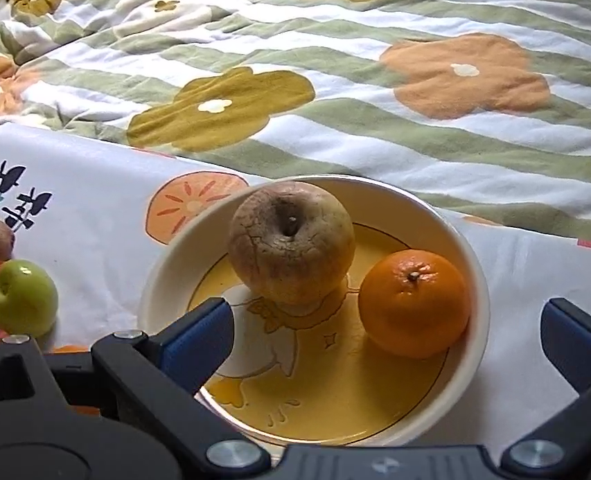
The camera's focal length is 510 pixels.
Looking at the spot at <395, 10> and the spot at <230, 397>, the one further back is the spot at <395, 10>.
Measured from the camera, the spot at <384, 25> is 90.9 cm away.
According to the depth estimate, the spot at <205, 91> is 83.3 cm from the camera.
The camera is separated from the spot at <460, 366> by 24.4 cm.
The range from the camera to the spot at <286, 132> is 70.3 cm.
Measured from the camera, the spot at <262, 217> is 28.4 cm away.
